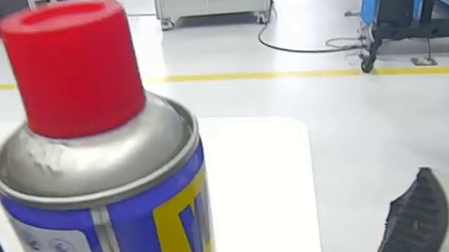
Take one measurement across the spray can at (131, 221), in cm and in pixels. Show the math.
Real size ≈ 5.6 cm
Endpoints: (16, 235), (209, 212)
Size in pixels = √((209 - 16)² + (235 - 212)²) = 194 px
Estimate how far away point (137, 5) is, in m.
4.17
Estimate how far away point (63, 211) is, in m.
0.10
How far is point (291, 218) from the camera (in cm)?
30.6
